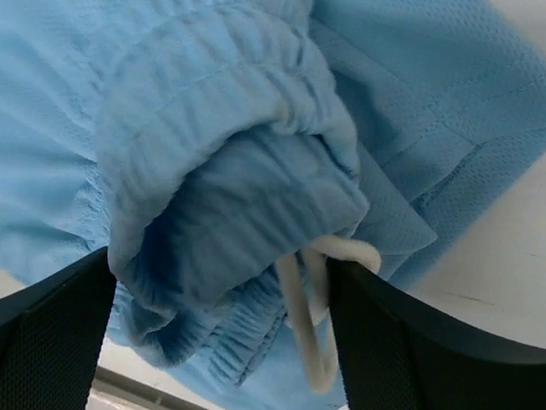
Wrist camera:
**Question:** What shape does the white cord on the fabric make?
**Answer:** A bent loop

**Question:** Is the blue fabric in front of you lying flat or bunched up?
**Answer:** The blue fabric is bunched up, with its gathered part folded over.

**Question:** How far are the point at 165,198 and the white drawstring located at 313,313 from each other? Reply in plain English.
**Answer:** Straight-line distance, the point at 165,198 to the white drawstring located at 313,313: 5.8 cm.

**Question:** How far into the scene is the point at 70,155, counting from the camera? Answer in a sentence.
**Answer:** The distance between the lens and the point at 70,155 is 15.7 cm.

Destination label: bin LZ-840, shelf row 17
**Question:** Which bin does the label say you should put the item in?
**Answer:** The label says the item should go in bin LZ-840.

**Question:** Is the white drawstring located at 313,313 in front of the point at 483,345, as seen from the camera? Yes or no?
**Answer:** no

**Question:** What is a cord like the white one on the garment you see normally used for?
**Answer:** Tightening the waistband

